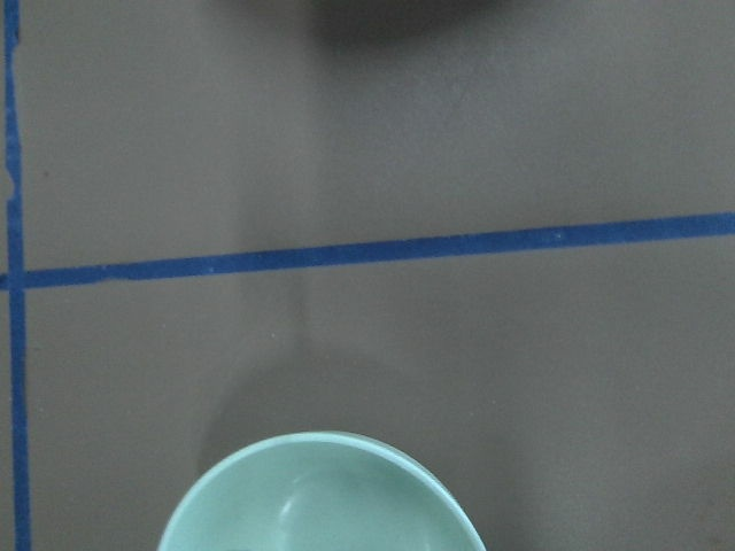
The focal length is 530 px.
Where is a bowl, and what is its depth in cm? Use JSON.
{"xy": [304, 490], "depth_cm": 24.9}
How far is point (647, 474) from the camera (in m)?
0.236
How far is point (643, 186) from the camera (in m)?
0.240
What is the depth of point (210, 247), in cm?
27.0
